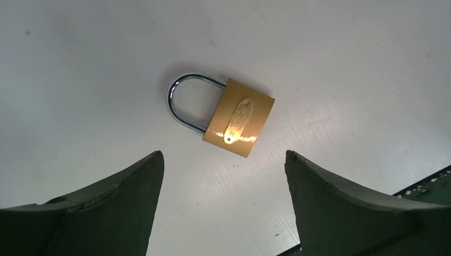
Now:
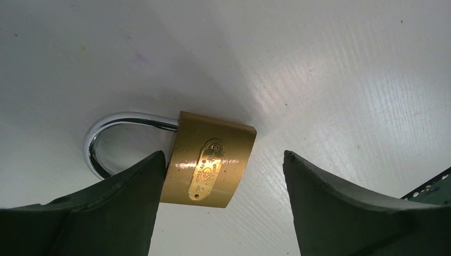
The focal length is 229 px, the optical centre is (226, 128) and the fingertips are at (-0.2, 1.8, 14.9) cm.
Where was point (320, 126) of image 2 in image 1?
[321, 109]
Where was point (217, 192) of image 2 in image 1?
[243, 140]
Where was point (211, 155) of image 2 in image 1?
[244, 108]
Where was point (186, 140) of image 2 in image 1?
[230, 94]
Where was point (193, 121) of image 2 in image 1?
[236, 83]
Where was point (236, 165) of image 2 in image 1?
[259, 119]
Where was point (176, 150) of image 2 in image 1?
[222, 100]
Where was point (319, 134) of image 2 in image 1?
[321, 115]
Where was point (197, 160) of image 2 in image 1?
[234, 110]
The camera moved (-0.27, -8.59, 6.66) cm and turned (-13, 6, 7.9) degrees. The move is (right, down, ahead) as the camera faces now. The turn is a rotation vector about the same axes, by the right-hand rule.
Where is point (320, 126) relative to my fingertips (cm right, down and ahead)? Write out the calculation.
In image 1: (321, 109)
Lens distortion: small
Without the rotation = (321, 109) rotated by (13, -6, -7.9) degrees = (291, 45)
Parallax in y = 45 - 126 = -81 px
Pixels from centre = 45 - 128 = -83 px
Depth = (focal length * move down - pixels from centre * move ahead) / parallax = (229 * (-8.59) - (-83) * 6.66) / (-81) = (-1967.11 - (-552.78)) / (-81) = -1414.33 / (-81) = 17.5 cm
Right of the camera = (x - centre x) * depth / focal length = (320 - 226) * 17.5 / 229 = 7.2 cm
Down from the camera = (y - centre y) * depth / focal length = (126 - 128) * 17.5 / 229 = -0.2 cm
Offset = (right, down, depth) - fingertips = (7.2, -0.2, 17.5) - (-0.2, 1.8, 14.9) = (7.4, -2.0, 2.6) cm
Between the fingers? no
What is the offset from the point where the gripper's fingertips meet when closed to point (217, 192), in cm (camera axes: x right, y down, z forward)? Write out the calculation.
In image 1: (243, 140)
Lens distortion: small
Without the rotation = (243, 140) rotated by (13, -6, -7.9) degrees = (217, 87)
Parallax in y = 87 - 192 = -105 px
Pixels from centre = 87 - 128 = -41 px
Depth = (focal length * move down - pixels from centre * move ahead) / parallax = (229 * (-8.59) - (-41) * 6.66) / (-105) = (-1967.11 - (-273.06)) / (-105) = -1694.05 / (-105) = 16.1 cm
Right of the camera = (x - centre x) * depth / focal length = (217 - 226) * 16.1 / 229 = -0.6 cm
Down from the camera = (y - centre y) * depth / focal length = (192 - 128) * 16.1 / 229 = 4.5 cm
Offset = (right, down, depth) - fingertips = (-0.6, 4.5, 16.1) - (-0.2, 1.8, 14.9) = (-0.4, 2.7, 1.2) cm
Between the fingers? no
